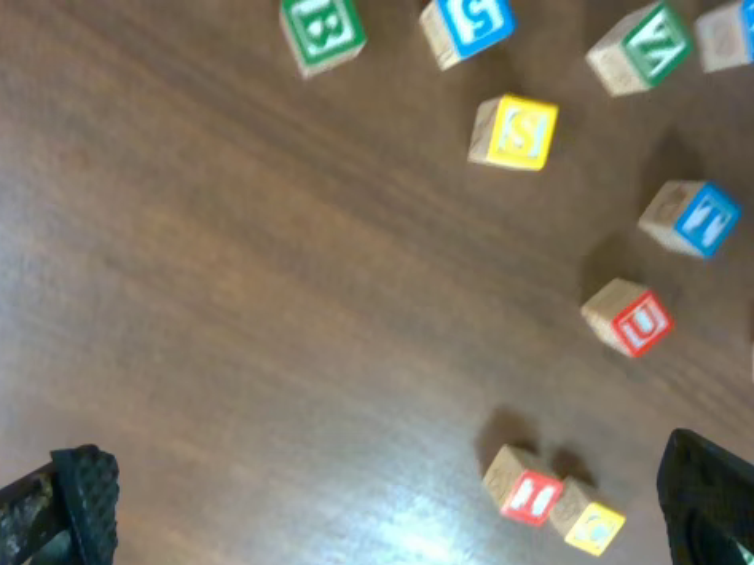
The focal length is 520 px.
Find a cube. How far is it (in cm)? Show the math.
Position in the image: (515, 122)
Endpoints: (475, 125), (550, 140)
Size in pixels = √((550 − 475)² + (140 − 125)²) = 76 px
Actual size ≈ 3.9 cm
Distance from the camera = focal length × actual size ÷ size in pixels = 520 × 3.9 ÷ 76 = 26.7 cm
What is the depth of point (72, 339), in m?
0.276
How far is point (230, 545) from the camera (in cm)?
32.0
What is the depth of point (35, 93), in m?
0.246
